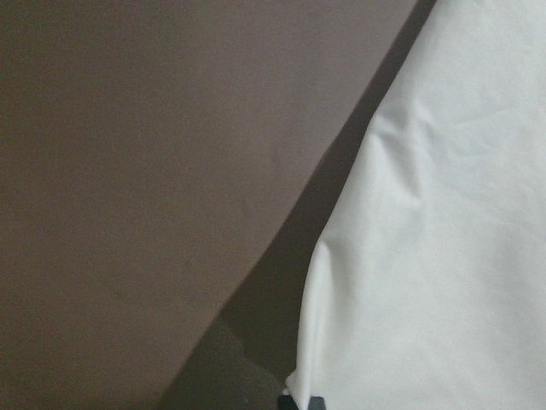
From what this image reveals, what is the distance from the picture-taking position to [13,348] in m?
0.182

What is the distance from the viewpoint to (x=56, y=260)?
18.5cm

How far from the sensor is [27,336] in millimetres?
183

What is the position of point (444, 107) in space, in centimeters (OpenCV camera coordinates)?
(8.8, -5.2, 20.5)

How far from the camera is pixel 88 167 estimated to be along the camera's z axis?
0.611 feet

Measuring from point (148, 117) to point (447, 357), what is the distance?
190 millimetres

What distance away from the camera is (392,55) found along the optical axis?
208mm

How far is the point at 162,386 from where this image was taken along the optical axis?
0.632 feet

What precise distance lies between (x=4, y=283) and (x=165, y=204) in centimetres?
8.1

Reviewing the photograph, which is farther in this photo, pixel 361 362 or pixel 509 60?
pixel 509 60

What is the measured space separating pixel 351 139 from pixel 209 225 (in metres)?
0.085

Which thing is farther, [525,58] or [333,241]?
[525,58]

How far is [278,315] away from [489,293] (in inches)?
4.37

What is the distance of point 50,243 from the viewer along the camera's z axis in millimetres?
184

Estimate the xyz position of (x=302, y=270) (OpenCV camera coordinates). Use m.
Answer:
(0.015, 0.032, 0.202)

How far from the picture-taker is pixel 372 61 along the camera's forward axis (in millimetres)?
206

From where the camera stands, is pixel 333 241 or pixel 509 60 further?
pixel 509 60

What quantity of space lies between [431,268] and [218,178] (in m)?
0.116

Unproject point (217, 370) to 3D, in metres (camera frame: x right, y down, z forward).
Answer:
(-0.028, 0.081, 0.196)

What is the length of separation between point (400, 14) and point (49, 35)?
6.84 inches

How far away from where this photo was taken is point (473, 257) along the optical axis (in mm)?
207
